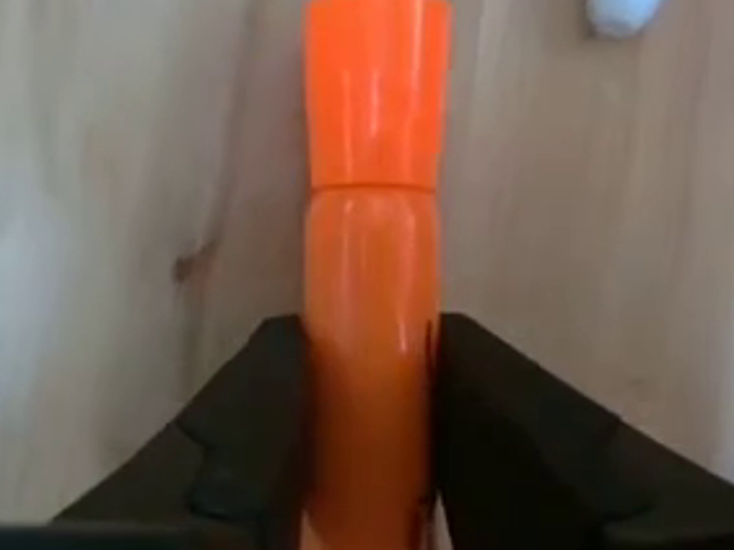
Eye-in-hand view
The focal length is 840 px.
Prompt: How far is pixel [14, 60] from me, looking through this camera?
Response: 11 cm

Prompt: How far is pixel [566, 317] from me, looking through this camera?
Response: 12 cm

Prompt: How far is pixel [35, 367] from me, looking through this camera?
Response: 11 cm

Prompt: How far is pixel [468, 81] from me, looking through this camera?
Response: 12 cm

